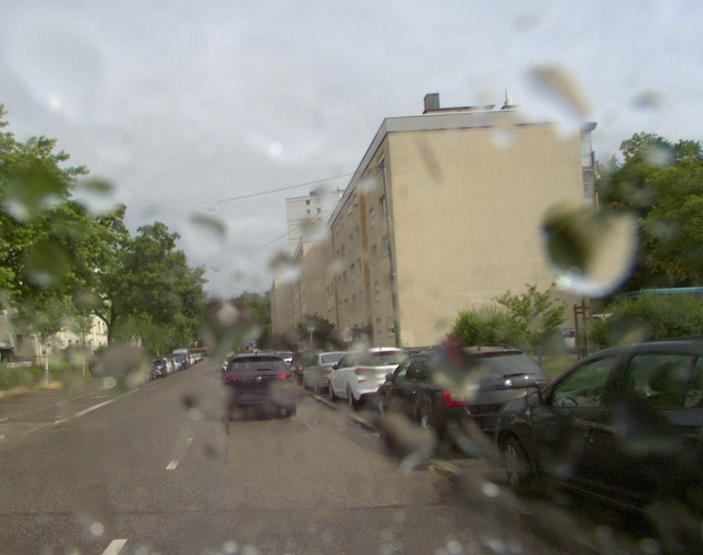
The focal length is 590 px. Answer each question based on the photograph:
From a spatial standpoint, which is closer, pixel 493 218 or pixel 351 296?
pixel 493 218

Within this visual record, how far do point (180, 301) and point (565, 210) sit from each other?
27.1 meters

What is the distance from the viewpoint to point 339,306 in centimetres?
6511

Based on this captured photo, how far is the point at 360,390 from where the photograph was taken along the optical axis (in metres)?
14.2

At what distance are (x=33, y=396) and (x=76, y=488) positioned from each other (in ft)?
71.0

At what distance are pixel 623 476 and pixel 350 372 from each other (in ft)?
33.8

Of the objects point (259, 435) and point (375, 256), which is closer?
point (259, 435)

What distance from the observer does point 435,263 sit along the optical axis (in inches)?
1563

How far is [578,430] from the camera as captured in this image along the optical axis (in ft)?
16.8

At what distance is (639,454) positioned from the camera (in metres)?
4.45

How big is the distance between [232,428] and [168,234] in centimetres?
3938

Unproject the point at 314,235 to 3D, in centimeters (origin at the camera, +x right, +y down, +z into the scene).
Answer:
(-535, -521, 7677)

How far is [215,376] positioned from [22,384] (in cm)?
2015

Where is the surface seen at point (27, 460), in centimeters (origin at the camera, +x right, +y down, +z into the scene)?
(-487, 267, 783)

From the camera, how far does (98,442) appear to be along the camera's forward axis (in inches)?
377

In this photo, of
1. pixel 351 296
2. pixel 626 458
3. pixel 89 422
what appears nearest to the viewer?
pixel 626 458

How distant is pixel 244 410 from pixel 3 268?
12.4m

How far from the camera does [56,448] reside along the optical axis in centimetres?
902

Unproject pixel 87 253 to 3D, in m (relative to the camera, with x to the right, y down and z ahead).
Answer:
(-9.13, -0.87, 19.12)

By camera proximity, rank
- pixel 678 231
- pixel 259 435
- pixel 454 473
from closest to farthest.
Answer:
pixel 454 473 < pixel 259 435 < pixel 678 231

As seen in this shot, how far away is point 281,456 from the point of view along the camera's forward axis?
8380 millimetres

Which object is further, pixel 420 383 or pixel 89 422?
pixel 89 422

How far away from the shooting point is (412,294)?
3923 centimetres
